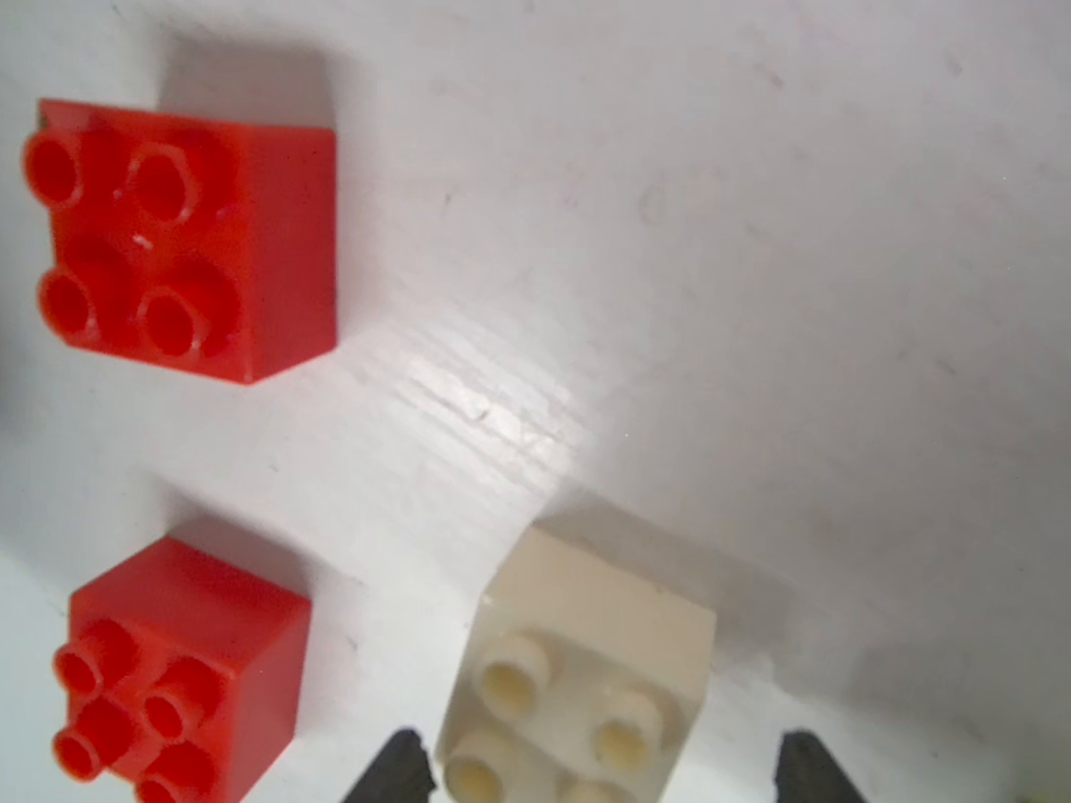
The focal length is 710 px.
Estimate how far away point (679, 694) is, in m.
0.088
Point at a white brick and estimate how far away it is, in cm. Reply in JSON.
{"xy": [576, 694], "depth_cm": 9.0}
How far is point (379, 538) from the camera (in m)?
0.118
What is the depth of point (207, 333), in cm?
8.8
